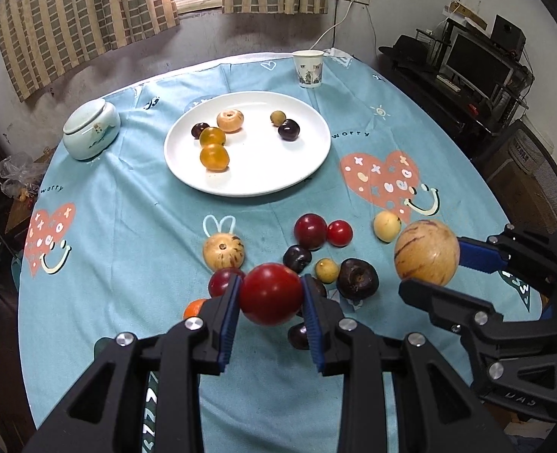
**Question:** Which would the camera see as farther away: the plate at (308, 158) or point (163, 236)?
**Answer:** The plate at (308, 158)

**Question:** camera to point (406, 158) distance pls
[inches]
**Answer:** Approx. 14.0 in

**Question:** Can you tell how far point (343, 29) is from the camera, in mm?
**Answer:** Approx. 854 mm

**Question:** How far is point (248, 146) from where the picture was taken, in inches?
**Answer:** Approx. 13.6 in

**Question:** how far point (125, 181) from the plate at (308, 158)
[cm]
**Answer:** Approx. 28.5 cm

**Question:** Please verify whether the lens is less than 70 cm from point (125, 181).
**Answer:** Yep

